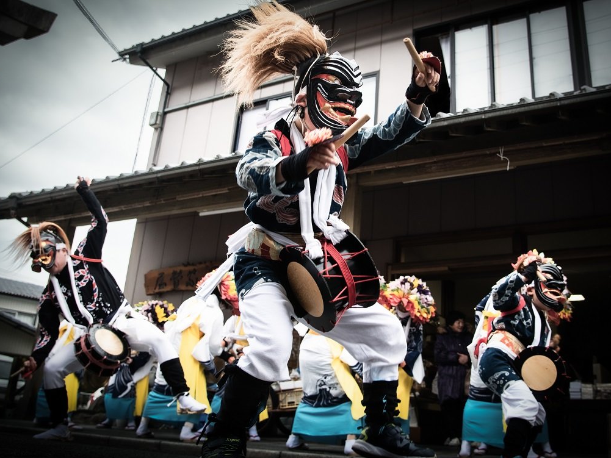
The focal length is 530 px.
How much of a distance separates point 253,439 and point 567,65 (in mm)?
6976

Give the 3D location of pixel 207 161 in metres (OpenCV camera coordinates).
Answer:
(-1.48, -1.01, 8.01)

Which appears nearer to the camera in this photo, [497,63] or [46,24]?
[46,24]

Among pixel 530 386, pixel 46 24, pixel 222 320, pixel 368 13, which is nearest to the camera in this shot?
pixel 46 24

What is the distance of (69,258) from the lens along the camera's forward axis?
534 centimetres

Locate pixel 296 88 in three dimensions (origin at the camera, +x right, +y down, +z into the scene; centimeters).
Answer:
(-5, -79, 297)

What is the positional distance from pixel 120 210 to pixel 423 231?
18.0 ft

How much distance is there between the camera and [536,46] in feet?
26.9

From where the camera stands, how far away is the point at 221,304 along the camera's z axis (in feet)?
23.2

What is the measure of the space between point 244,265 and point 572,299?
8.58 metres

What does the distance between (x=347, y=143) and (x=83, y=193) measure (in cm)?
331

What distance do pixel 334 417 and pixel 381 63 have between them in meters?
6.51

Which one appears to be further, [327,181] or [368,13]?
[368,13]

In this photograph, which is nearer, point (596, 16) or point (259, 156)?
point (259, 156)

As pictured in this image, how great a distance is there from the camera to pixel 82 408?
10403 mm

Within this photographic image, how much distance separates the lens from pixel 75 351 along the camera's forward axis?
512 centimetres

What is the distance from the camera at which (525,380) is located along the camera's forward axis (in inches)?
166

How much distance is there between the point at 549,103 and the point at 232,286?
14.1ft

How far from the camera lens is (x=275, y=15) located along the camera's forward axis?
3.01 m

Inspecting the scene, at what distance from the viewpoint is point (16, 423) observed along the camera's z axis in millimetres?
7760

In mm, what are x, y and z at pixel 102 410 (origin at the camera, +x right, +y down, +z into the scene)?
(-3897, 3488, 10209)

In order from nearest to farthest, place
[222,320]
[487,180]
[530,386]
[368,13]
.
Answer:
[530,386], [222,320], [487,180], [368,13]

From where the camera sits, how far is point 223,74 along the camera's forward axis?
3239mm
